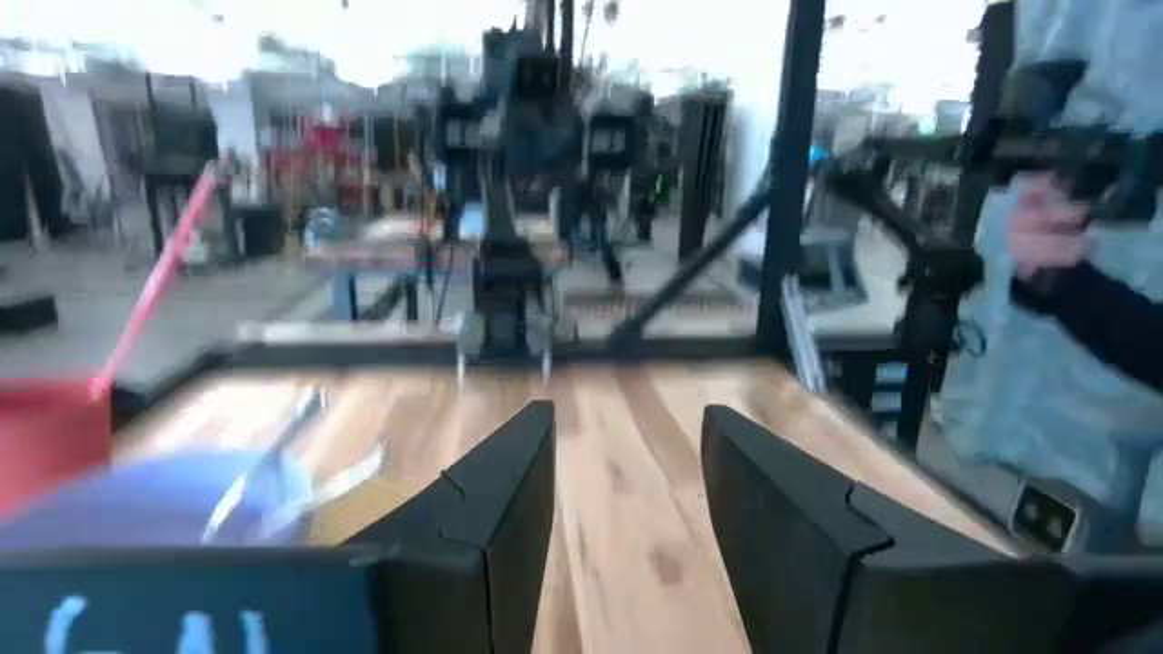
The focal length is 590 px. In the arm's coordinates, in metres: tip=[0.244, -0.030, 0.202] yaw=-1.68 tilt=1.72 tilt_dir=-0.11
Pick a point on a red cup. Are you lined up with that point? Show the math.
Red cup: at (55, 418)
Spot straight below the gripper: below the picture
Error right in the picture ≈ -0.336 m
Error up in the picture ≈ 0.236 m
Picture right, in the arm's axes = (cos(yaw), sin(yaw)) = (cos(-1.68), sin(-1.68)) = (-0.109, -0.994)
Picture up, in the arm's axes = (-sin(yaw), cos(yaw)) = (0.994, -0.109)
Move = error right × picture right + error up × picture up = -0.336 × (-0.109, -0.994) + 0.236 × (0.994, -0.109) = (0.271, 0.308) m
Target = tip + move = (0.244, -0.030) + (0.271, 0.308) = (0.515, 0.278) m
Distance to move = √(0.271² + 0.308²) = 0.410 m
Lined up (within 0.02 m)? 0.410 ≥ 0.02, so no
